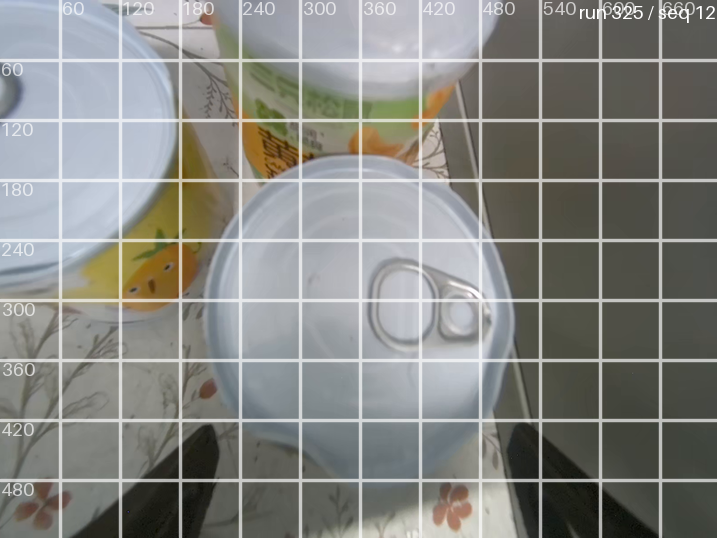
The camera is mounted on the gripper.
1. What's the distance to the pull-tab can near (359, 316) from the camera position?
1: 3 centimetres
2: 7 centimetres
2
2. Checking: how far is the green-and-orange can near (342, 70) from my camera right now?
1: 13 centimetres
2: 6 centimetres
2
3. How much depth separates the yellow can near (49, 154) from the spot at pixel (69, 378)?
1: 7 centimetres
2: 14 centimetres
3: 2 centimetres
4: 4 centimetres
4
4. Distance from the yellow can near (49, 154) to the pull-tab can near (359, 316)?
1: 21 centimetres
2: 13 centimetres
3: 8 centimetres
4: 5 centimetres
3
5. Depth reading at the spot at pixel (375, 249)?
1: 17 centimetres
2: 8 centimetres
2
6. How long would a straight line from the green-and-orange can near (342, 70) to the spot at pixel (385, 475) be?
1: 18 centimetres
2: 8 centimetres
2
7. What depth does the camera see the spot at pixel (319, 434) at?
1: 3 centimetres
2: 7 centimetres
2
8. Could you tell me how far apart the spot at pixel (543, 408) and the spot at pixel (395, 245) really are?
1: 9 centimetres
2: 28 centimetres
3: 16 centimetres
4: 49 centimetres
1
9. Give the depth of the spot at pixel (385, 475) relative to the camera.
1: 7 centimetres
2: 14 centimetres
1
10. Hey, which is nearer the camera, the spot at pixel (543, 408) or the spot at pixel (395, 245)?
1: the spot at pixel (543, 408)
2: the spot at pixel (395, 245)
2
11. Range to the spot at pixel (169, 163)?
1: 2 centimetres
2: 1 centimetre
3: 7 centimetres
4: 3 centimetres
3
